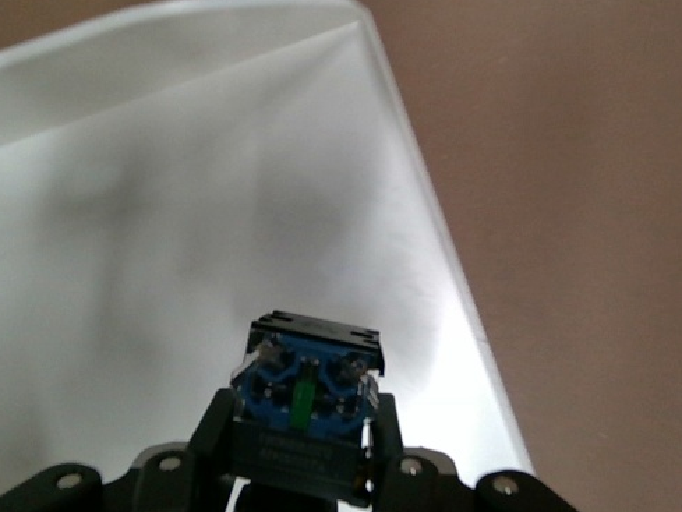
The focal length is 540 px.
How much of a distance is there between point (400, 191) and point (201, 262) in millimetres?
85

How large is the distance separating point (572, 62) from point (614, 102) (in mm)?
31

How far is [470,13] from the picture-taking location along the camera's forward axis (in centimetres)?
28.9

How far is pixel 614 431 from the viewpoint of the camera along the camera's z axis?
28.6 cm

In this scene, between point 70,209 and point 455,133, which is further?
point 455,133

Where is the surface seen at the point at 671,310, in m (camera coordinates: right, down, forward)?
(0.175, 0.029, 0.285)

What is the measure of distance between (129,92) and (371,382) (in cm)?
14.9

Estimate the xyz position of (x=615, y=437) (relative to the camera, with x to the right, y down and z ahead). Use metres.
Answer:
(0.144, 0.095, 0.286)

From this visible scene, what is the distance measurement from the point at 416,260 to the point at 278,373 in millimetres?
93

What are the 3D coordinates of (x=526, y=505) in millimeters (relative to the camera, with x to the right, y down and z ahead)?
(35, 48, 105)

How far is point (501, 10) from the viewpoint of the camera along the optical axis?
0.288 m

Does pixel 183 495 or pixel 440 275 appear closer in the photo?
pixel 183 495

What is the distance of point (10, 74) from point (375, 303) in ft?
0.485

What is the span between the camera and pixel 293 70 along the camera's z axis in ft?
0.707

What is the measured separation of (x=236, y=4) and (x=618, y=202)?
223mm

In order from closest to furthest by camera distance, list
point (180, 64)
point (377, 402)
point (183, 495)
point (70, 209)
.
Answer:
point (183, 495) → point (377, 402) → point (180, 64) → point (70, 209)

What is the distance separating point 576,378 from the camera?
0.941 feet

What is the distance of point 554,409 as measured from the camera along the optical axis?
0.287 meters

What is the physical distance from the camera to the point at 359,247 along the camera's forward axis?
0.709ft

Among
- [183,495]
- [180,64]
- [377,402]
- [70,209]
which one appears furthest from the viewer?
[70,209]

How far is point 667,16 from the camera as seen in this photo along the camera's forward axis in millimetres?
284

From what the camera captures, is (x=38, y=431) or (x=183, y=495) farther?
(x=38, y=431)

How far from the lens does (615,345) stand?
0.938 feet
